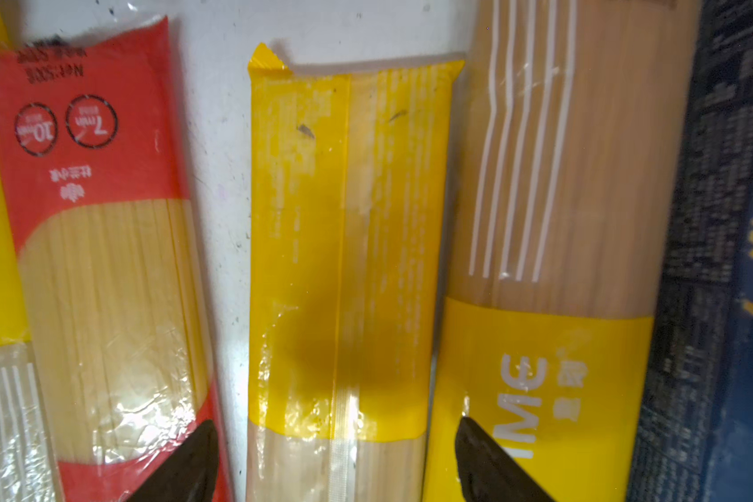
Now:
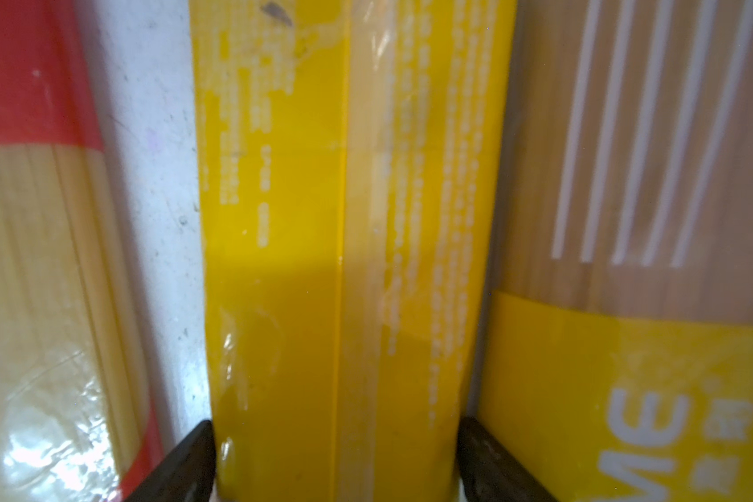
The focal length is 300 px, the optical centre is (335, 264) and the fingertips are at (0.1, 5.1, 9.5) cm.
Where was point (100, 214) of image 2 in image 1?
[189, 240]
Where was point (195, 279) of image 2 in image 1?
[245, 284]
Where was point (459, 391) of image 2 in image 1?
[416, 358]
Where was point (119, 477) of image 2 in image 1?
[194, 412]
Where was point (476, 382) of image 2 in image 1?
[435, 354]
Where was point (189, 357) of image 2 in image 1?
[238, 337]
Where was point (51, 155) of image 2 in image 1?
[165, 205]
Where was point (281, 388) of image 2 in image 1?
[302, 350]
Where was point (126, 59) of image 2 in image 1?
[206, 140]
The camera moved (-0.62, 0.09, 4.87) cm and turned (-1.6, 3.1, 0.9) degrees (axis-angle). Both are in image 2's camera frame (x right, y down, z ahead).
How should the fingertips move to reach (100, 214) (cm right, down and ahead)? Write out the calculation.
Match in image 1: (189, 240)
Lens distortion: small
With the camera's turn undone = (189, 240) rotated by (1.6, -3.1, -0.9) degrees = (168, 233)
Shift in x = 168 - 100 = 68 px
Pixels from centre = 168 - 335 = -167 px
Depth = (focal length * move right - pixels from centre * move ahead) / shift = (300 * (-0.62) - (-167) * 4.87) / 68 = (-186 - (-813.29)) / 68 = 627.29 / 68 = 9.2 cm
Right of the camera = (x - centre x) * depth / focal length = (100 - 335) * 9.2 / 300 = -7.2 cm
Down from the camera = (y - centre y) * depth / focal length = (214 - 264) * 9.2 / 300 = -1.5 cm
Offset = (right, down, depth) - fingertips = (-7.2, -1.5, 9.2) - (0.1, 5.1, 9.5) = (-7.3, -6.6, -0.3) cm
Between the fingers? no
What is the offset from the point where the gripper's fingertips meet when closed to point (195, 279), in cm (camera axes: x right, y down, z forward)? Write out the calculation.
Match in image 1: (245, 284)
Lens distortion: small
With the camera's turn undone = (245, 284) rotated by (1.6, -3.1, -0.9) degrees = (227, 277)
Shift in x = 227 - 195 = 32 px
Pixels from centre = 227 - 335 = -108 px
Depth = (focal length * move right - pixels from centre * move ahead) / shift = (300 * (-0.62) - (-108) * 4.87) / 32 = (-186 - (-525.96)) / 32 = 339.96 / 32 = 10.6 cm
Right of the camera = (x - centre x) * depth / focal length = (195 - 335) * 10.6 / 300 = -4.9 cm
Down from the camera = (y - centre y) * depth / focal length = (279 - 264) * 10.6 / 300 = 0.5 cm
Offset = (right, down, depth) - fingertips = (-4.9, 0.5, 10.6) - (0.1, 5.1, 9.5) = (-5.0, -4.6, 1.1) cm
Between the fingers? no
